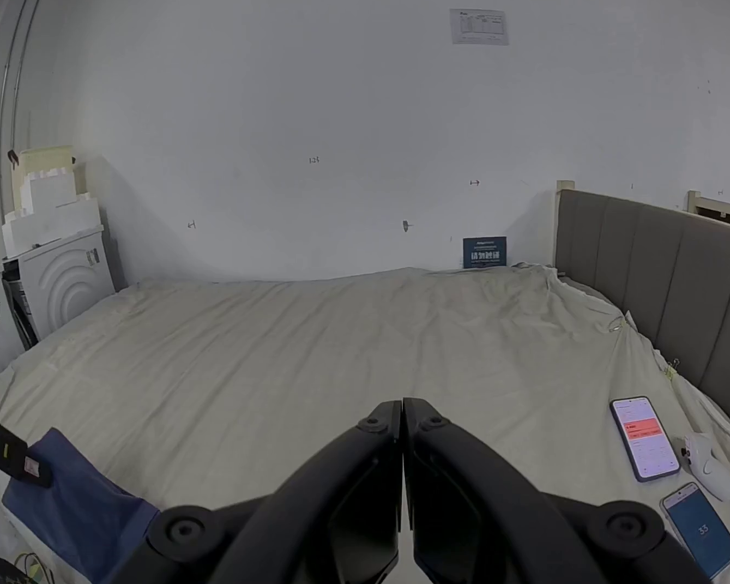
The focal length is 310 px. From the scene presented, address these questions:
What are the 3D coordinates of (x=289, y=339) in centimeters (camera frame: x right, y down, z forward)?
(-19.0, 12.0, 75.9)

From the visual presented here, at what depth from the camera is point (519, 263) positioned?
109.9 cm

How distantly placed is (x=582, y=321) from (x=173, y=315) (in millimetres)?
1232

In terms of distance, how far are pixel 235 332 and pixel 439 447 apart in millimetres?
843

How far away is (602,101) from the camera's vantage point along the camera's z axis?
831 millimetres

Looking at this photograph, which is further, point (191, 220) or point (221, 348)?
point (191, 220)

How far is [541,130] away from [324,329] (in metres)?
1.055

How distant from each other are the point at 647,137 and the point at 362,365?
1.475 metres

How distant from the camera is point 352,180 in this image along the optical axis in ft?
3.695

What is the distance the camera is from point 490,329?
67.9 centimetres

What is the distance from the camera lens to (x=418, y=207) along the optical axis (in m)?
1.128

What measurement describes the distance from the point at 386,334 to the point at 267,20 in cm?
130.7

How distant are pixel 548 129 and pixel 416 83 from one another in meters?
0.541

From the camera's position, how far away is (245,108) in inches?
42.13

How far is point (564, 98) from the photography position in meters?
0.868

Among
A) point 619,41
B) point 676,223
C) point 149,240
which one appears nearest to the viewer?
point 676,223

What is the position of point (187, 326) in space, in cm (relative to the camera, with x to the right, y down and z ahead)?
(-55.3, 11.3, 87.1)

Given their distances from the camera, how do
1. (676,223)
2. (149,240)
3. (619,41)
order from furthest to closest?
(149,240)
(619,41)
(676,223)

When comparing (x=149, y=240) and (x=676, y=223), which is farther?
(x=149, y=240)

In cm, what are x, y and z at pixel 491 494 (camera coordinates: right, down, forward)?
(2.6, 4.5, 5.4)

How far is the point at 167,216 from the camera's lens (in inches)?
51.12

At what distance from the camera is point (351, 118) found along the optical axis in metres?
1.039

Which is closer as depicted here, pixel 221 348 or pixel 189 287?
pixel 221 348
